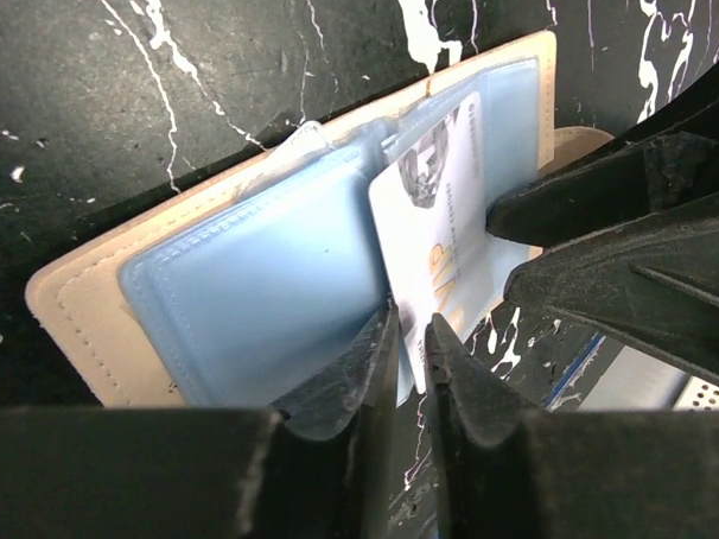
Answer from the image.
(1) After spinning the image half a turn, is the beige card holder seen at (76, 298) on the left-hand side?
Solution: no
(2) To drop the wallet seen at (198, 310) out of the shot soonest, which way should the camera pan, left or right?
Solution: right
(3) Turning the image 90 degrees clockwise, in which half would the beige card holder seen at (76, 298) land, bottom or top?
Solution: top
